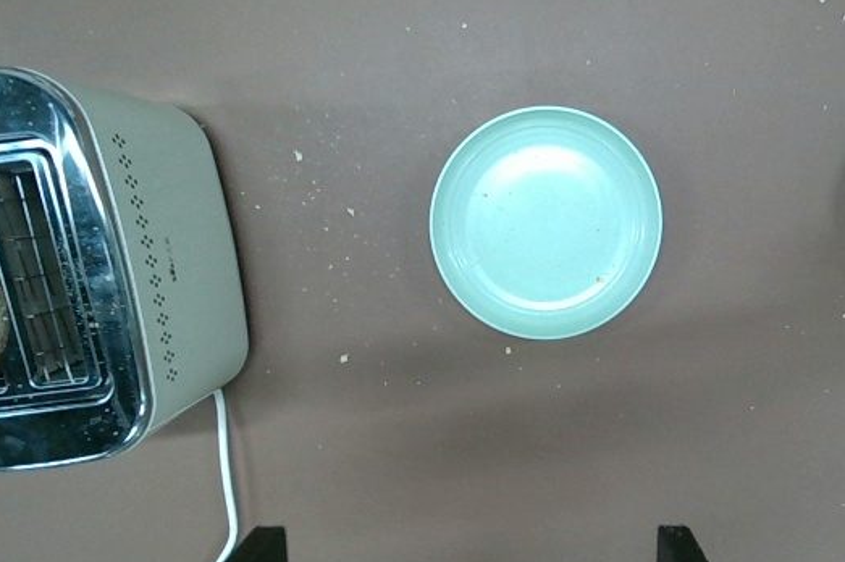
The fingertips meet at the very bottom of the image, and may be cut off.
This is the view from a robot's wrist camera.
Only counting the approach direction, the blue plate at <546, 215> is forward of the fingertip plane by 39.7 cm.
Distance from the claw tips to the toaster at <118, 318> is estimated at 32.7 cm.
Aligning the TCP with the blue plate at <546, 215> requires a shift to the right.
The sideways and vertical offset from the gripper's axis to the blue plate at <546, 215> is 3.8 cm right and 10.4 cm up.
